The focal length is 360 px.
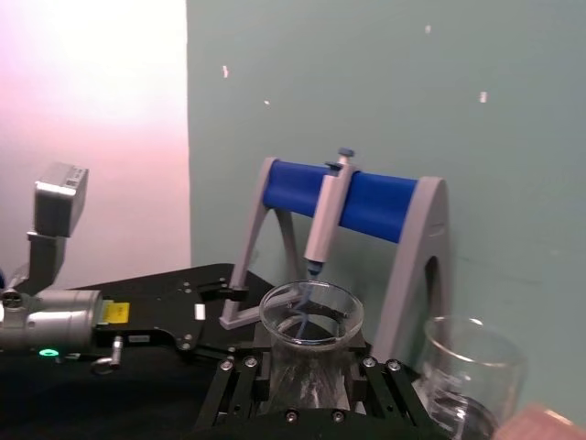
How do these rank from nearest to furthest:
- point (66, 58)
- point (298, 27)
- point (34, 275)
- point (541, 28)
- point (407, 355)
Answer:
point (34, 275) < point (541, 28) < point (407, 355) < point (298, 27) < point (66, 58)

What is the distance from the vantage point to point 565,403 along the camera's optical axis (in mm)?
358

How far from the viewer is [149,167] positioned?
0.986 metres

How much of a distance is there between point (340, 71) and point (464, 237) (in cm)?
30.9

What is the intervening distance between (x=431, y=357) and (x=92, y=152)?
90.7 cm

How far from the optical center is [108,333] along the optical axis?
32.0cm

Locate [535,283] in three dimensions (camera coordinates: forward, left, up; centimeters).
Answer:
(36.9, -25.3, -6.6)

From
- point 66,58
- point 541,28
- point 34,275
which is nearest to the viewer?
point 34,275

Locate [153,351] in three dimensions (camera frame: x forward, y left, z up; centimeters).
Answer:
(50.0, 19.1, -18.3)

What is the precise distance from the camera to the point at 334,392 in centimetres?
14.2

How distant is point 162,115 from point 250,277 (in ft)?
1.679

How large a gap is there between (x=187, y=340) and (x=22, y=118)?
804mm

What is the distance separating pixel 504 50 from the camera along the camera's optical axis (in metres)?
0.369

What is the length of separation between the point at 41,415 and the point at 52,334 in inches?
5.82

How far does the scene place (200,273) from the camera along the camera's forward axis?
2.565 feet

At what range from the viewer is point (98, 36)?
0.856m

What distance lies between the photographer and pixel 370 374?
13.7 centimetres

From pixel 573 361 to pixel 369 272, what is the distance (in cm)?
26.0

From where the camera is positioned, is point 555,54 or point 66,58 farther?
point 66,58

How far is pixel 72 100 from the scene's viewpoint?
865 millimetres

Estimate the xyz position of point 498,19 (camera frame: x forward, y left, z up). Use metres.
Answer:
(0.371, -0.216, 0.208)

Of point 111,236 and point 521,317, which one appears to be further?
point 111,236

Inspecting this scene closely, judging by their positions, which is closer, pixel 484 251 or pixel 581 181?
pixel 581 181
